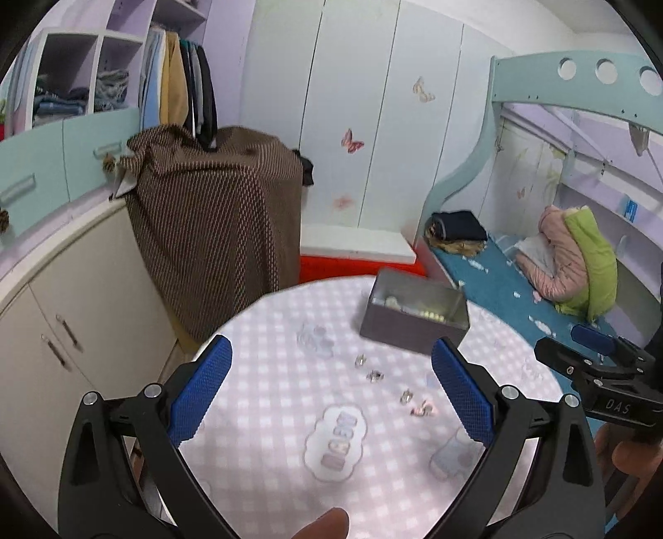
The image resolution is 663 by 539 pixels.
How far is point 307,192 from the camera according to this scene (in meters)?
1.39

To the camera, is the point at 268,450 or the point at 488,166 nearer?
the point at 268,450

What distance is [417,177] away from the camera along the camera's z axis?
4.439 ft

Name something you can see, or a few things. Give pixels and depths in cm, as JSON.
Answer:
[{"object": "round table", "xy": [265, 415], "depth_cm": 23.6}]

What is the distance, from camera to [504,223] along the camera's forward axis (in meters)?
1.49

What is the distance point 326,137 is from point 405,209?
62.5 cm

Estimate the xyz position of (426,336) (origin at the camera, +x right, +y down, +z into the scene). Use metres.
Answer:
(0.127, 0.094, 0.317)

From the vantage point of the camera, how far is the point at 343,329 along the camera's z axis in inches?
14.38

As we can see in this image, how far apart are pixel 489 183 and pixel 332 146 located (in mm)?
1022

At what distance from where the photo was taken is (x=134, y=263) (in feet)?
2.18

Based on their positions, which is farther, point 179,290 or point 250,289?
point 179,290

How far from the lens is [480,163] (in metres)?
1.27

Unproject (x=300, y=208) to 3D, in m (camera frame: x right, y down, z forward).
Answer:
(-0.136, -0.247, 1.059)

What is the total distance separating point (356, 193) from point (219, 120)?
86.9cm

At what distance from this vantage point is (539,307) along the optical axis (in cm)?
94.2

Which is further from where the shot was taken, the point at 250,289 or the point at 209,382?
the point at 250,289

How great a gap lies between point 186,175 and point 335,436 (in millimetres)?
700

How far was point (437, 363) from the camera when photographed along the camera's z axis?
0.10 meters
